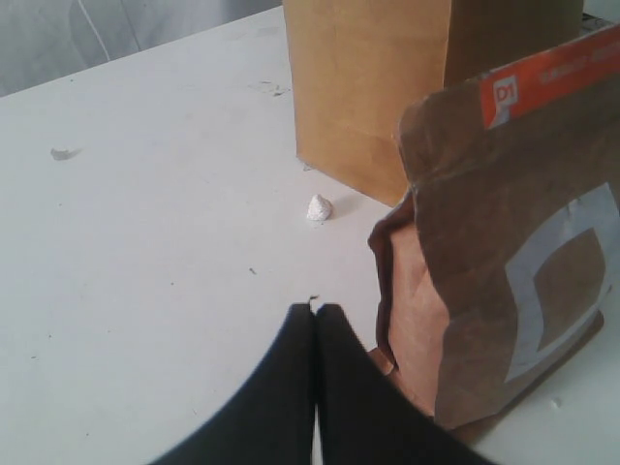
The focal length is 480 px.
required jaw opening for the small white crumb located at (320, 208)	1.8cm.
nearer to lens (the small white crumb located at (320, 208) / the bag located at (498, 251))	The bag.
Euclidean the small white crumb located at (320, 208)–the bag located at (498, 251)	19.7cm.
